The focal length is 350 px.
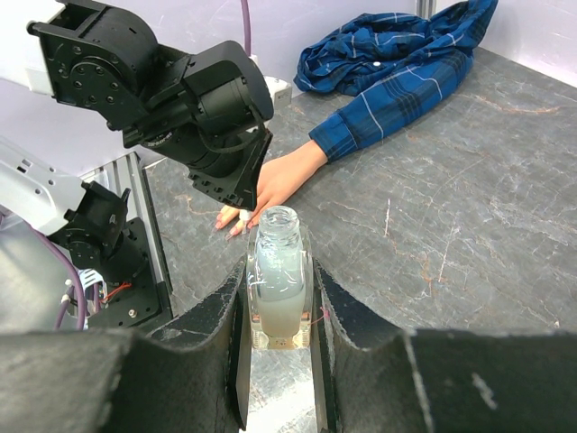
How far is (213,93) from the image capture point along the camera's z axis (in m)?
0.28

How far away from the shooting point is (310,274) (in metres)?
0.12

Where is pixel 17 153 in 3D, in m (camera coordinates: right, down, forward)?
(-0.288, -0.068, 0.372)

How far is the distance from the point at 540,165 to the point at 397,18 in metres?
0.41

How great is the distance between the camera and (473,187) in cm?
48.4

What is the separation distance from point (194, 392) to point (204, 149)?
0.30 metres

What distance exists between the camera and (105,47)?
24.6cm

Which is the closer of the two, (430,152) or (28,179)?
(28,179)

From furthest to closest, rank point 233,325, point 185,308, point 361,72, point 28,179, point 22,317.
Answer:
point 361,72
point 22,317
point 185,308
point 28,179
point 233,325

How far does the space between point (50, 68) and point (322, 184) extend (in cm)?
38.3

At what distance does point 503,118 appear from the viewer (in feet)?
1.82

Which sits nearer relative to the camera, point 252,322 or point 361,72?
point 252,322

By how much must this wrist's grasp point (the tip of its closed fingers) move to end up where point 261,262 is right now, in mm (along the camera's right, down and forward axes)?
(-6, -7, -39)

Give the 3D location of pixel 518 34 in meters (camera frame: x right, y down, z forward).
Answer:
(0.420, -0.331, 0.632)

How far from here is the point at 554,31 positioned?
0.58 metres

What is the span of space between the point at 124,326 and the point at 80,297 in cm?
10.6

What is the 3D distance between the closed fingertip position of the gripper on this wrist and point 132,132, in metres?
0.23

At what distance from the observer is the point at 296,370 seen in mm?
387

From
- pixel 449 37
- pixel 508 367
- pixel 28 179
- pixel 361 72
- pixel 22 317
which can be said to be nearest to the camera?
pixel 508 367

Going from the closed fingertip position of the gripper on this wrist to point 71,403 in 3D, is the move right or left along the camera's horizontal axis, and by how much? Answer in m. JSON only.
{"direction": "left", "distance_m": 0.019}

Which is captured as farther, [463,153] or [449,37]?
[449,37]

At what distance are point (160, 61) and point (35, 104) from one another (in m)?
0.47

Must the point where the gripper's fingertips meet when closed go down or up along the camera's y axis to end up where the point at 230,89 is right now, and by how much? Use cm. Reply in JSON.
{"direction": "up", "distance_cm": 12.2}

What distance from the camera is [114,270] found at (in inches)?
18.80

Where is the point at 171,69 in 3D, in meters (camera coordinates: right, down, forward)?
(-0.094, -0.121, 0.286)

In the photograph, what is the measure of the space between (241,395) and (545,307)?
38.8cm

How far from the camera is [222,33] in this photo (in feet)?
2.19
